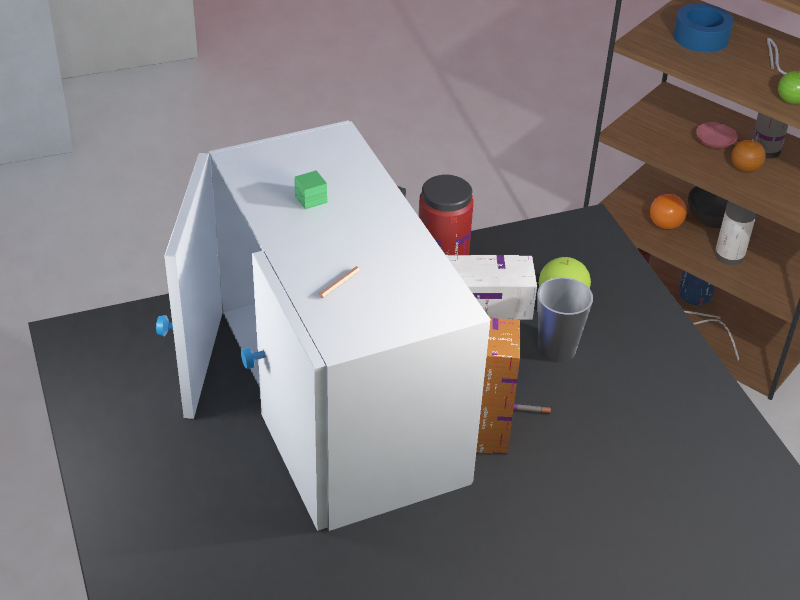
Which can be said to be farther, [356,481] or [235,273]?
[235,273]

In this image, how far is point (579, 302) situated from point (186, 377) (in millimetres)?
574

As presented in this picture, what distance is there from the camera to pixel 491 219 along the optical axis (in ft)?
11.074

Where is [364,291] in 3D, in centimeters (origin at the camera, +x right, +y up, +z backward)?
(-4.3, 1.0, -156.6)

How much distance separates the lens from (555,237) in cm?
212.2

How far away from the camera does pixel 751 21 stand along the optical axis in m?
2.788

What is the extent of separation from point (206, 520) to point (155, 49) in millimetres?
2430

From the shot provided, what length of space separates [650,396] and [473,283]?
30.4cm

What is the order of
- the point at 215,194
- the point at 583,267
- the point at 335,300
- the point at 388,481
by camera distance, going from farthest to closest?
1. the point at 583,267
2. the point at 215,194
3. the point at 388,481
4. the point at 335,300

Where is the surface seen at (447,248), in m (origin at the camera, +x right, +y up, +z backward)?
(0.073, 0.079, -2.005)

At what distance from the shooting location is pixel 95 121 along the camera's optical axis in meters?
3.644

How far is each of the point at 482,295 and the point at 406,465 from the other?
37.8 cm

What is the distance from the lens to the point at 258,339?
5.595 feet

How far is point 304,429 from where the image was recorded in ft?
5.216

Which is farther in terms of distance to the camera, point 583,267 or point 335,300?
point 583,267

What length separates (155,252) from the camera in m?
3.238

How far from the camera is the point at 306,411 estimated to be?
1556 mm

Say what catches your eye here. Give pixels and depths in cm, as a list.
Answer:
- cup [562, 317]: 183.4 cm
- block [310, 189]: 166.2 cm
